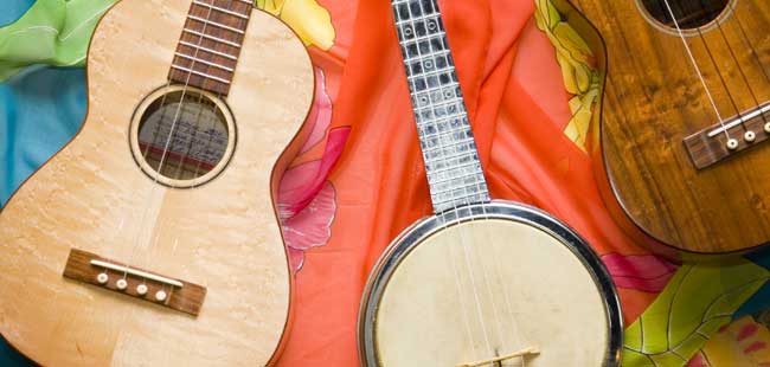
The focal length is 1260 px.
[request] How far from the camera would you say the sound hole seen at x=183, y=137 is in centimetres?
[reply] 88.0
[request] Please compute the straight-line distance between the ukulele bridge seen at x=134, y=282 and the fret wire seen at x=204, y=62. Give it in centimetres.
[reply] 16.1
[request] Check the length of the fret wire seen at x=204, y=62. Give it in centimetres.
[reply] 4.3
